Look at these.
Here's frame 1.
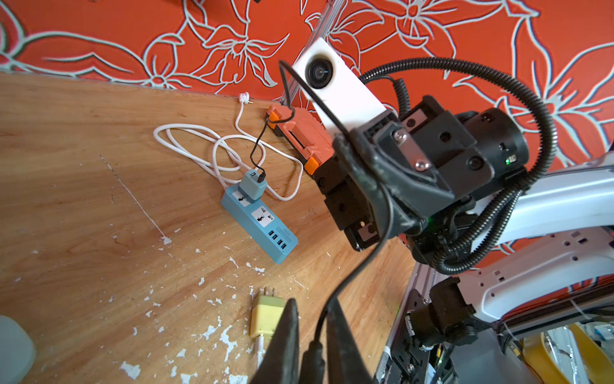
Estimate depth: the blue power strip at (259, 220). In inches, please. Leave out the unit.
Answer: 15.3
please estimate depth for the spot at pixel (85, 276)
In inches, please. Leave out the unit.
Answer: 9.6
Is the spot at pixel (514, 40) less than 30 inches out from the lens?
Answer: yes
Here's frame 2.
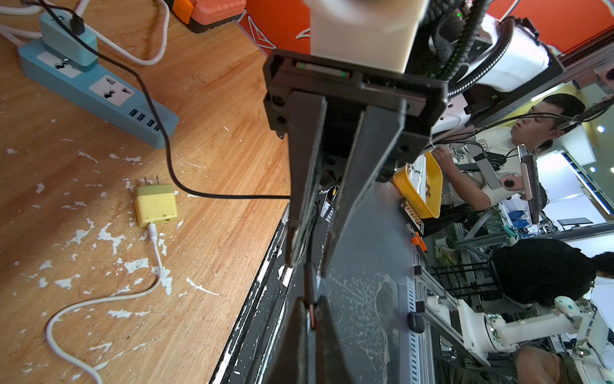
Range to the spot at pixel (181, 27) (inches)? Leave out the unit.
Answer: 17.5
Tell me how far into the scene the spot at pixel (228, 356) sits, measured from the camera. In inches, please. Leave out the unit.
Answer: 11.3
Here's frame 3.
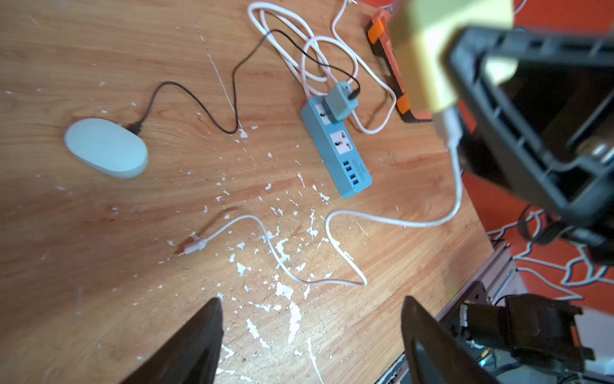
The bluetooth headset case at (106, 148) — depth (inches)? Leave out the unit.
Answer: 7.7
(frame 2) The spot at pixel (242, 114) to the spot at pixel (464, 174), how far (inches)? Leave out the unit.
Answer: 36.0
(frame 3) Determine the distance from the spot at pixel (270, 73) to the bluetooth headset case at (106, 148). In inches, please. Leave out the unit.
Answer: 9.6
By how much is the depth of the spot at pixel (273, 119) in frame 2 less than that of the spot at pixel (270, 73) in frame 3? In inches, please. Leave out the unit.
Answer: 7.9
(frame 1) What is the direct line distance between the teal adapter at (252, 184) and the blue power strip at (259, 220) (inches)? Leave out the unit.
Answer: 2.4
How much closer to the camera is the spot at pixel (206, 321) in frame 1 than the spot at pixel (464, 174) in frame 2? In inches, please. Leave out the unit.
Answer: 24.8
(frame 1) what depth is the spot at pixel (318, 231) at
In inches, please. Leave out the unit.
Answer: 19.4
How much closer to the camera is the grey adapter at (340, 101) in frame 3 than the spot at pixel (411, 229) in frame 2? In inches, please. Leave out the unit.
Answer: 19.3
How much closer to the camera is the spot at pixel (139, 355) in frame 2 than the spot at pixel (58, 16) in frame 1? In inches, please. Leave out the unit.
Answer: 5.2
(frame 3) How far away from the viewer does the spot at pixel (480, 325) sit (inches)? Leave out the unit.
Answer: 14.3
